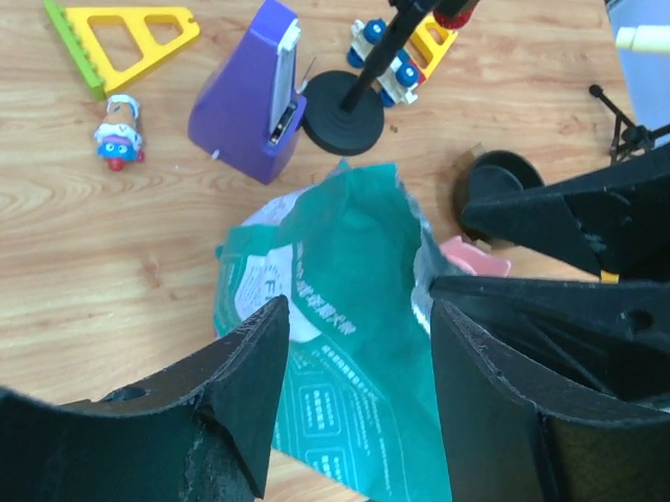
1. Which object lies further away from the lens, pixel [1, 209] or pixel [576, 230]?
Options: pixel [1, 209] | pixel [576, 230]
pixel [1, 209]
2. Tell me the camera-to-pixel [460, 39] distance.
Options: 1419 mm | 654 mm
654 mm
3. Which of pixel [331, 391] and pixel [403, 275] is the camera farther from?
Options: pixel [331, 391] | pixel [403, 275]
pixel [331, 391]
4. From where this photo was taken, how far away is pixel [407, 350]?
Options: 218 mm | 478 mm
218 mm
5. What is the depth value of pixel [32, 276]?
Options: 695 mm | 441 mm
441 mm
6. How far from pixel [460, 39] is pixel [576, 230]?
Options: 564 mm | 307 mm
564 mm
